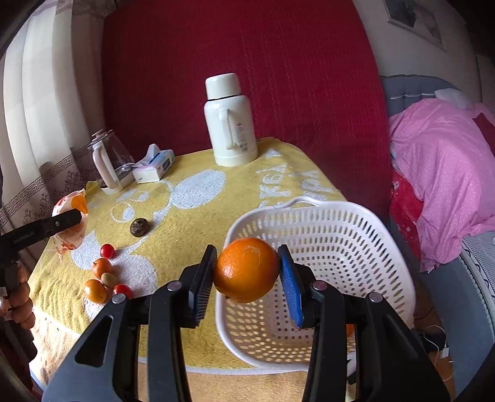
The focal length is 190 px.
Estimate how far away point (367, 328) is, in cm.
5.0
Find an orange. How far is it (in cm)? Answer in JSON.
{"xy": [246, 270], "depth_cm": 9.6}
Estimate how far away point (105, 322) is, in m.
0.049
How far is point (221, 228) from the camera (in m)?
0.313
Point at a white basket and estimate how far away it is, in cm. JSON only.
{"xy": [349, 250], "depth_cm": 20.7}
